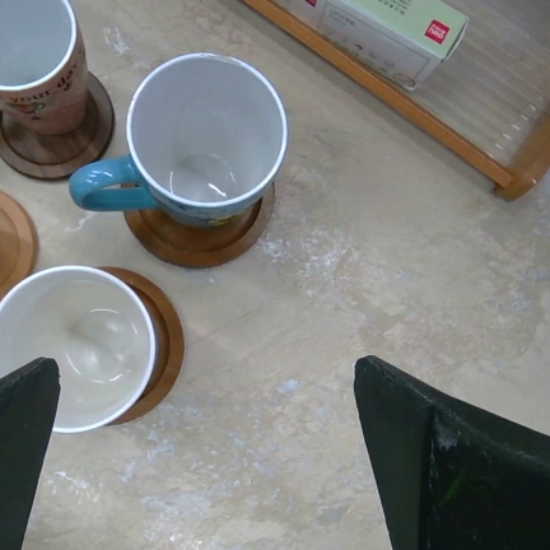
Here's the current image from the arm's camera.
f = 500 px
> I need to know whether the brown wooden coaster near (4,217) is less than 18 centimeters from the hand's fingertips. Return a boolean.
false
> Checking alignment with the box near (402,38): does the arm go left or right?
For the box near (402,38), it's right.
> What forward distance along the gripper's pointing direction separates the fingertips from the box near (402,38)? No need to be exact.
26 centimeters ahead.
